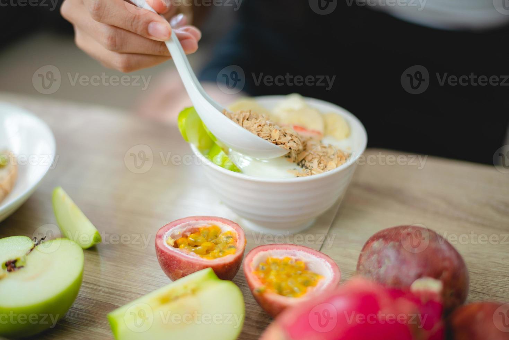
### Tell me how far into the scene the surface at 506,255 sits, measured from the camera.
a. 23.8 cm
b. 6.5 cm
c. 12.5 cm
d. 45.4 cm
d

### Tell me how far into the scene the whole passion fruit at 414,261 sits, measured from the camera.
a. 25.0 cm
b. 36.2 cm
b

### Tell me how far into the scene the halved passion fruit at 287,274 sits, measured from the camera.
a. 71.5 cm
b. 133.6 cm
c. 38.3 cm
c

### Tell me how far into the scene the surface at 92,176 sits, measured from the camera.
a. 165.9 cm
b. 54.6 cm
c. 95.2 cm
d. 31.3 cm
b

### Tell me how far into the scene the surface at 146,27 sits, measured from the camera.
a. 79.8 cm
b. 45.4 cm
b

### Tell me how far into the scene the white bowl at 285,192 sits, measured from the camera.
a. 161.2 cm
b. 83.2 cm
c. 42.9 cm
c

